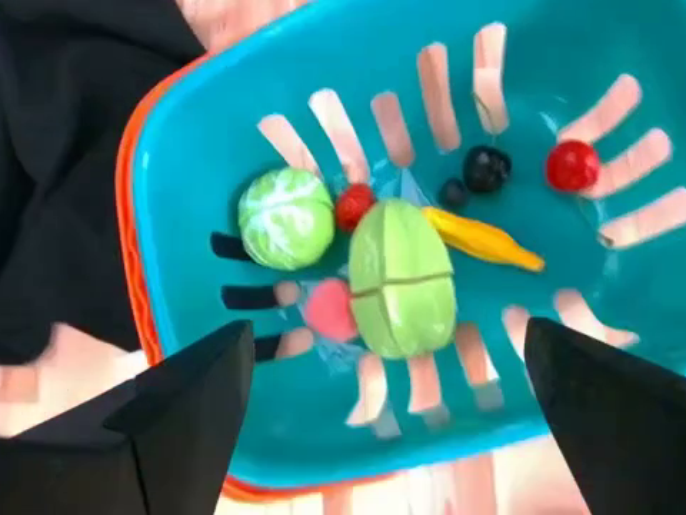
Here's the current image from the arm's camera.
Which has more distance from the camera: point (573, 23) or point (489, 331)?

Point (489, 331) is deeper.

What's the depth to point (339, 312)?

22.9 centimetres, roughly.

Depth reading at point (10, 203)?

Approximately 28.4 centimetres.

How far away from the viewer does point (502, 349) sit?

Approximately 22.5 centimetres.

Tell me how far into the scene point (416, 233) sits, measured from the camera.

Roughly 21.5 centimetres from the viewpoint.

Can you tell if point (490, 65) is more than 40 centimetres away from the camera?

No

